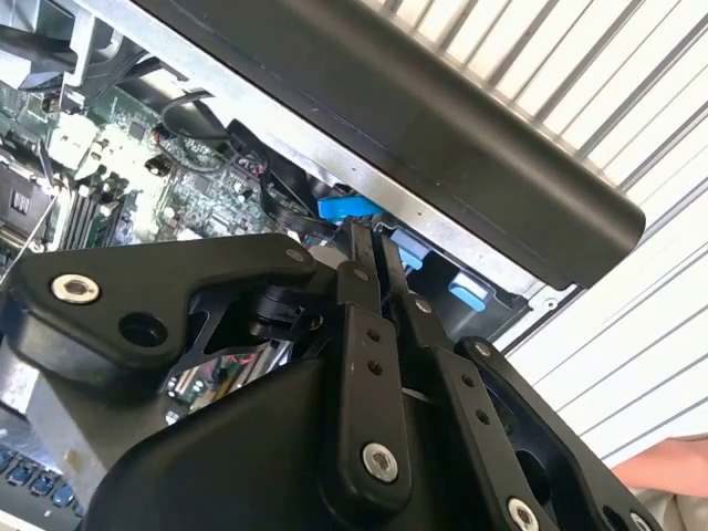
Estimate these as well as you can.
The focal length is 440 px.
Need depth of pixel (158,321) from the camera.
7.3 cm

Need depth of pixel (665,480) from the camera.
51.9 cm

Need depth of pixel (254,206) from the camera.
33.8 cm

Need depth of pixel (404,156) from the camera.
14.7 cm

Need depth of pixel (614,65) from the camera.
26.0 cm

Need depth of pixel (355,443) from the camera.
6.6 cm

